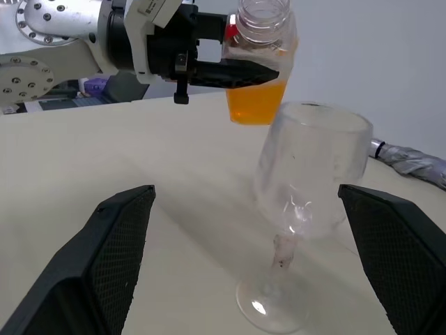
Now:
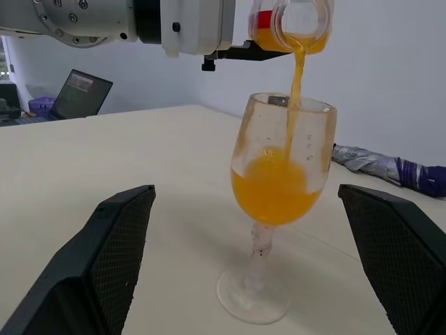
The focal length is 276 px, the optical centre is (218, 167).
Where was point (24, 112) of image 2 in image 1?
[79, 92]
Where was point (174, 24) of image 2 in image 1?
moved
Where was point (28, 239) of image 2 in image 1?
[73, 224]
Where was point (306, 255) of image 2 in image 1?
[333, 266]
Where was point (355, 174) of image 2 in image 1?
[403, 177]
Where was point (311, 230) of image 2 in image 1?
[343, 239]
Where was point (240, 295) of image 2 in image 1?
[259, 302]
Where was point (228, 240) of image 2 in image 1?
[254, 242]
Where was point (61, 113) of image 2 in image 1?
[112, 94]
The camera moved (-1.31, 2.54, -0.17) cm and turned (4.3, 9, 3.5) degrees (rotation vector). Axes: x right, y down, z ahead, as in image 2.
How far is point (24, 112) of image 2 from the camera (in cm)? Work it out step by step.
In image 1: (79, 92)
Lens distortion: small
Corrected for the turn = (79, 92) rotated by (-4.3, -9, -3.5) degrees = (18, 118)
Parallax in x = 18 − 24 = -6 px, too small to triangulate
Depth by eye ≈ 101.4 cm
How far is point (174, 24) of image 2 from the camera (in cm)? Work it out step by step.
In image 1: it moved, so can't triangulate
Depth by eye ≈ 16.2 cm
